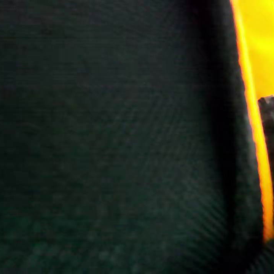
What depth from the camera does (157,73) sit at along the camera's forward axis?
0.088m

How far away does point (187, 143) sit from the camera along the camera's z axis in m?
0.081

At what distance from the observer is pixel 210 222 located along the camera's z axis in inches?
2.87

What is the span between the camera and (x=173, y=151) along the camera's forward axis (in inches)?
3.16

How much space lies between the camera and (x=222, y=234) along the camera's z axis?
0.236ft

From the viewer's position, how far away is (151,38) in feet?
0.300

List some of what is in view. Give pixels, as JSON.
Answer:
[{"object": "orange strip", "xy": [266, 69]}]
